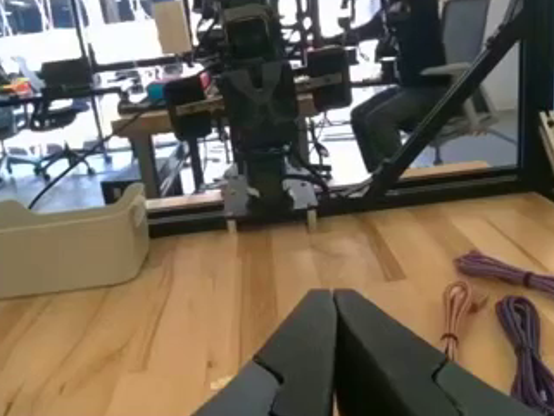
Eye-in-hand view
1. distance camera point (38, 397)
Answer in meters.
~0.438 meters.
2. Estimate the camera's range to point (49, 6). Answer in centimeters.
~384.4 centimeters.
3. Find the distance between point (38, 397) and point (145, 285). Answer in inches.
~7.7 inches.
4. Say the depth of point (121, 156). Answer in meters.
~3.749 meters.
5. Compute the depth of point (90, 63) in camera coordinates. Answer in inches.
~142.8 inches.
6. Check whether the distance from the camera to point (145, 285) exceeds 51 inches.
No.
